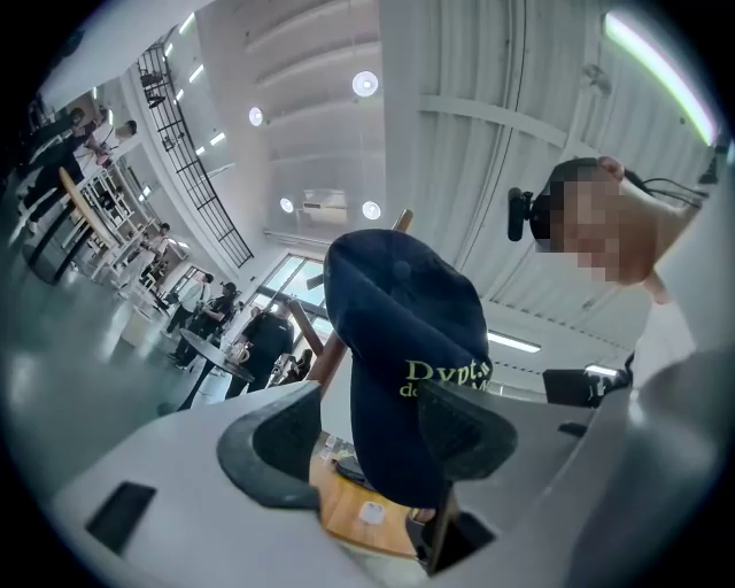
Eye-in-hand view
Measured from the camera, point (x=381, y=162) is 12.4 ft away.
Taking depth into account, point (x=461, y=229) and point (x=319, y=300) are 14.8 ft apart.
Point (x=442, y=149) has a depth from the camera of 3.7 ft.
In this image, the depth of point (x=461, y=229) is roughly 5.4 ft.
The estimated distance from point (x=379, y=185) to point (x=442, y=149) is 11.7 ft.
